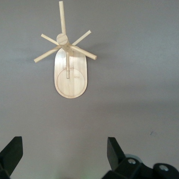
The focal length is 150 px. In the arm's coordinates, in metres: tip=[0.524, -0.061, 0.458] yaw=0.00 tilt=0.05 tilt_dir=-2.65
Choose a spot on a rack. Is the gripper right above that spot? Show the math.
Rack: at (69, 75)
Spot straight below the gripper: (75, 93)
Gap right in the image ≈ -0.014 m
Gap up in the image ≈ 0.081 m
Image right, in the arm's axes = (cos(yaw), sin(yaw)) = (cos(0.00), sin(0.00)) = (1.000, 0.000)
Image up, in the arm's axes = (-sin(yaw), cos(yaw)) = (0.000, 1.000)
Move = gap right × image right + gap up × image up = -0.014 × (1.000, 0.000) + 0.081 × (0.000, 1.000) = (-0.014, 0.081) m
New position = tip + move = (0.524, -0.061) + (-0.014, 0.081) = (0.510, 0.020) m
Length of the move = √((-0.014)² + 0.081²) = 0.082 m
Lined up (within 0.02 m)? 0.082 ≥ 0.02, so no
